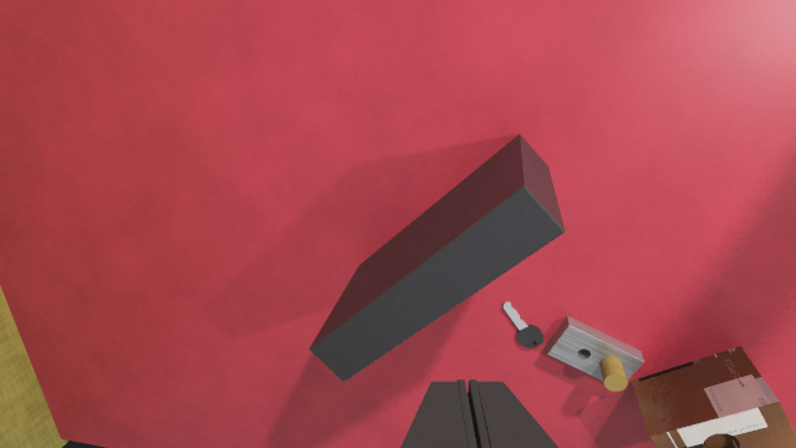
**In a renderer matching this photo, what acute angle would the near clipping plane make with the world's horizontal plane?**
26 degrees.

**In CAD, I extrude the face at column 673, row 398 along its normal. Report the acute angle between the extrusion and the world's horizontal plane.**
0 degrees.

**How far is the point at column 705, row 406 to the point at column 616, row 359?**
6.3 centimeters.

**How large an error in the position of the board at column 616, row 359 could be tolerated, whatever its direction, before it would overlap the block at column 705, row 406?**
1.1 centimeters.

